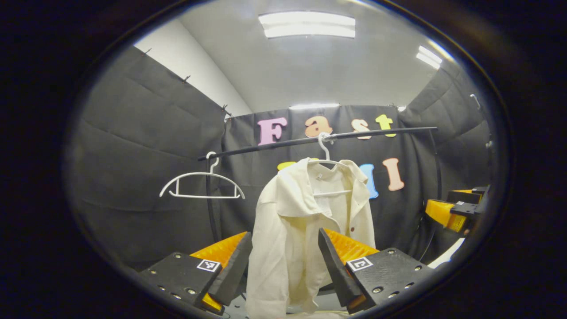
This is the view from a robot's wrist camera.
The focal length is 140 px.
the spot at pixel (252, 119) camera distance ... 1351 mm
the spot at pixel (348, 116) camera distance ... 1098 mm
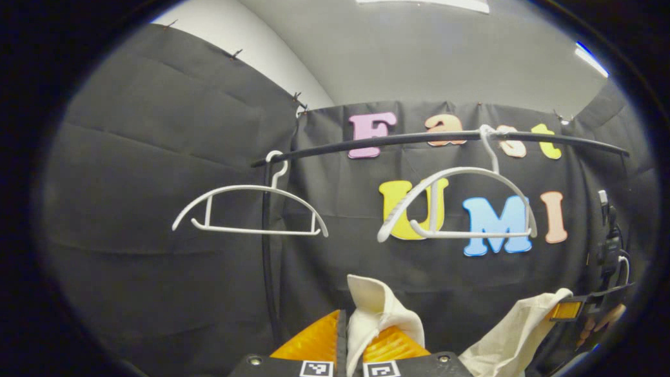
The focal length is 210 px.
the spot at pixel (325, 298) camera distance ... 805 mm
the spot at pixel (402, 268) camera distance ... 754 mm
